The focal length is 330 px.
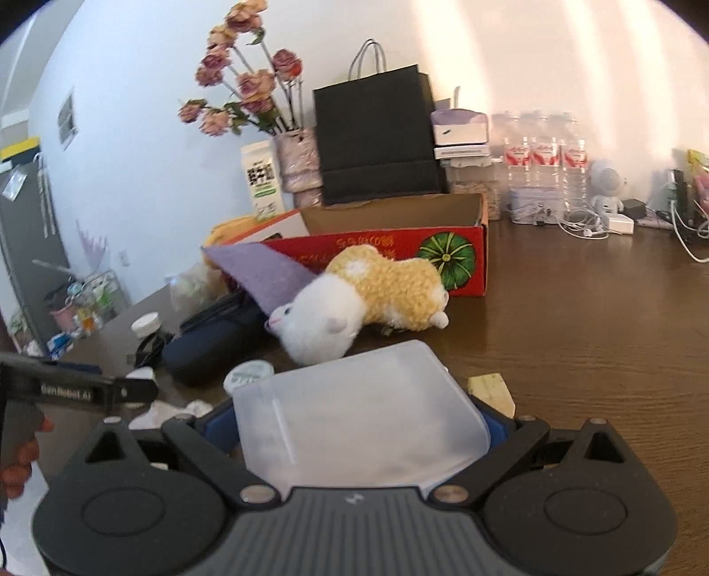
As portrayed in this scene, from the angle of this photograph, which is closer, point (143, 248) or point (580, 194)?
point (580, 194)

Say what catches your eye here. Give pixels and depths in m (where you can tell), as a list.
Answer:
- translucent plastic container (354,421)
- black bag (376,133): 0.597 m
- brown table (576,345): 0.216 m

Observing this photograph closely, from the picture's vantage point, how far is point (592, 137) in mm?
492

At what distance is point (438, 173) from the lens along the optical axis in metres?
0.590

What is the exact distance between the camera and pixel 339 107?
1.971 feet

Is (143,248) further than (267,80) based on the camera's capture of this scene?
Yes

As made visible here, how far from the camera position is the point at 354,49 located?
59.8cm

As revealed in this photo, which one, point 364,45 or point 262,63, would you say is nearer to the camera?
point 364,45

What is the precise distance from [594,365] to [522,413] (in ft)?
0.257

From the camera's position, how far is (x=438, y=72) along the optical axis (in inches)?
22.31

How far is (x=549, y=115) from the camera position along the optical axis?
505 millimetres

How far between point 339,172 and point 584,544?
740 mm

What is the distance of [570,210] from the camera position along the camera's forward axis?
0.528 metres

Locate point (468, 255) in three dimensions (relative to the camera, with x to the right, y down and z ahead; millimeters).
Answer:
(105, -60, 293)

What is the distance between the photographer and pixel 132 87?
893 millimetres

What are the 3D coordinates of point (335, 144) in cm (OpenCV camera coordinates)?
(-4.6, -38.3, 64.7)

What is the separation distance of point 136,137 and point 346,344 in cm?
144.9

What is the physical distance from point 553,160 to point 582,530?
70.7cm
